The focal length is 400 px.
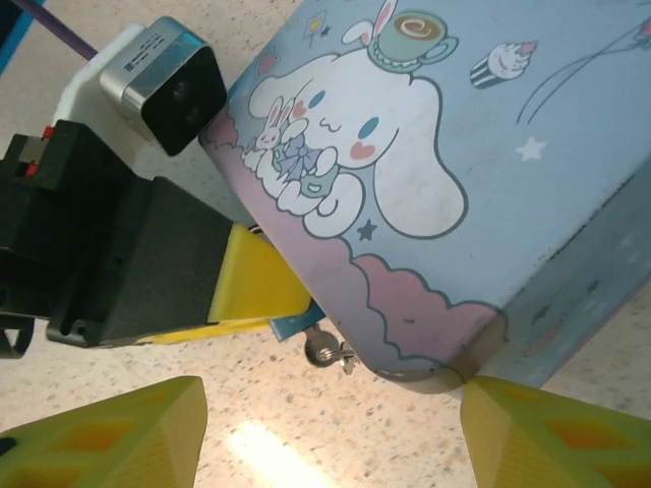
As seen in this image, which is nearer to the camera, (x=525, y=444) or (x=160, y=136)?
(x=525, y=444)

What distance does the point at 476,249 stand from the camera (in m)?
0.086

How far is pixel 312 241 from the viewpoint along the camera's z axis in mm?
116

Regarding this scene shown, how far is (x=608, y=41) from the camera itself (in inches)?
3.44

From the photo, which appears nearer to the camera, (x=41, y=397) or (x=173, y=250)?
(x=173, y=250)

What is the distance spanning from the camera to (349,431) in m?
0.196

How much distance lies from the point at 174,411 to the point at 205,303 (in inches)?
2.21

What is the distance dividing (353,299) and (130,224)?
88 mm

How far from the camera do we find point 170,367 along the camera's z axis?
0.256 m

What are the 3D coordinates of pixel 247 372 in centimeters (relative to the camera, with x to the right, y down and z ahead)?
(-4.6, 7.2, 23.1)

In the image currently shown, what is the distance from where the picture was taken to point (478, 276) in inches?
3.31

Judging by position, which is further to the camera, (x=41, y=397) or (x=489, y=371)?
(x=41, y=397)

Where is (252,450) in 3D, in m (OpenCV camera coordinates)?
(-0.040, 0.110, 0.215)

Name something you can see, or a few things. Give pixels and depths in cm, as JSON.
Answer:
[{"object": "padlock", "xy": [295, 323], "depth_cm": 15.5}]

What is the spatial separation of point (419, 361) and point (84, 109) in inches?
6.00

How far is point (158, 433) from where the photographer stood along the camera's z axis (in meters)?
0.071

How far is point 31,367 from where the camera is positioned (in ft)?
1.041

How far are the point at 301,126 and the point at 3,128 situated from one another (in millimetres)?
508
